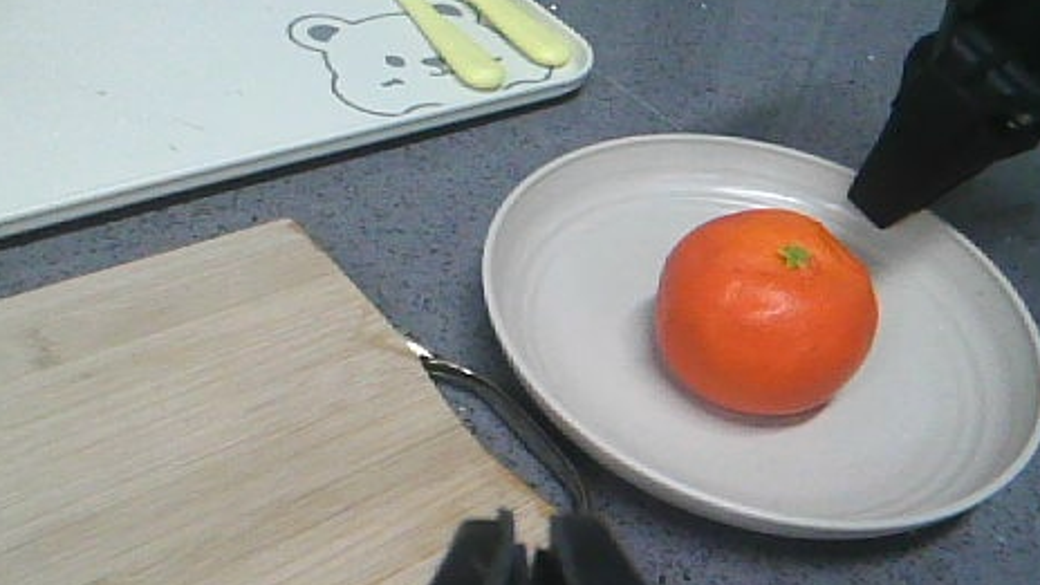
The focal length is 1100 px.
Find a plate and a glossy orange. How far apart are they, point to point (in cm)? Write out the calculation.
Plate: pixel (938, 422), depth ≈ 38.2 cm
Glossy orange: pixel (767, 314), depth ≈ 35.0 cm
Difference in the image plane ≈ 7.5 cm
Depth difference = 38.2 - 35.0 = 3.2 cm
Distance = √(difference in the image plane² + depth difference²) = √(7.5² + 3.2²) = 8.2 cm
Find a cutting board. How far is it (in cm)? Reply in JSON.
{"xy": [115, 500], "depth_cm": 29.4}
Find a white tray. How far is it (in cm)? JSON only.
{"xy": [119, 36], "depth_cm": 48.4}
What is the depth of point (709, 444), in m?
0.363
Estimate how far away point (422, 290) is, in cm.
40.0
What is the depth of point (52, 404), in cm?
31.3
